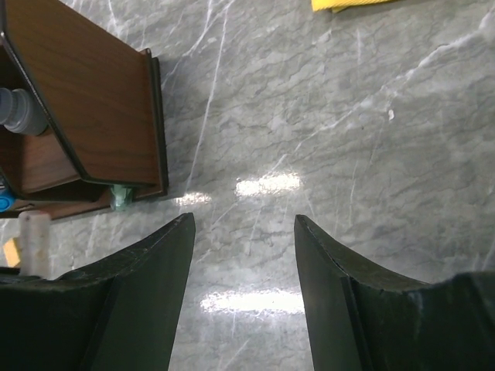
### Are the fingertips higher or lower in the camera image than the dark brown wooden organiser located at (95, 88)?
lower

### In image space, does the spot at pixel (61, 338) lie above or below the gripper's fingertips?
below

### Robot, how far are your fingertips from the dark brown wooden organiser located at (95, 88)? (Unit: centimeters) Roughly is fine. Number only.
17

